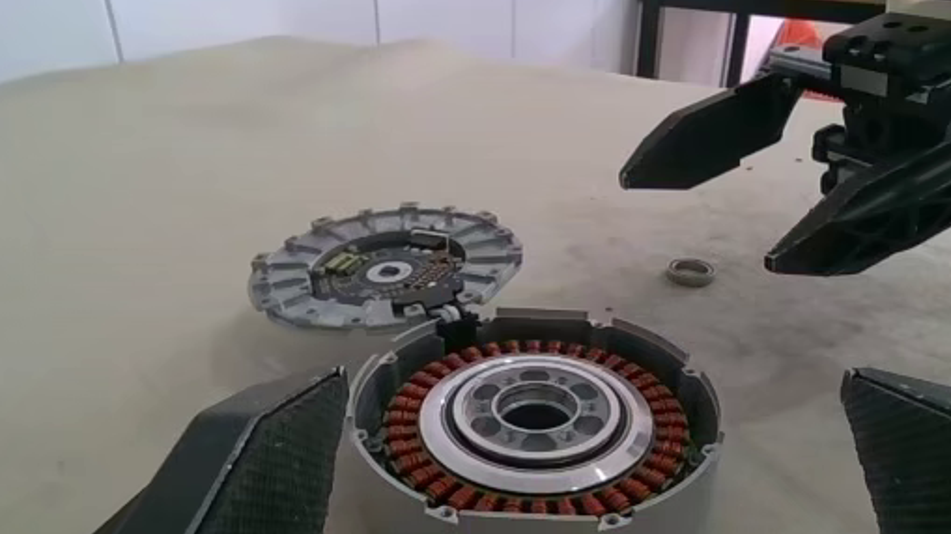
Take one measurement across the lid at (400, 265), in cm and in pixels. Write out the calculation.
True size ≈ 9.6 cm
Edge pixels: (248, 287), (520, 249)
Size in pixels = √((520 - 248)² + (287 - 249)²) = 275 px
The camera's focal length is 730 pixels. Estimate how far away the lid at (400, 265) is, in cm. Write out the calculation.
Depth = focal length × true size / size in pixels = 730 × 9.6 / 275 = 25.5 cm
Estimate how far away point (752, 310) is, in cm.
29.7
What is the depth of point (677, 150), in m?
0.257
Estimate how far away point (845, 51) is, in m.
0.239
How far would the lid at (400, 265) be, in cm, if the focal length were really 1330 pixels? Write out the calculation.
Depth = focal length × true size / size in pixels = 1330 × 9.6 / 275 = 46.4 cm
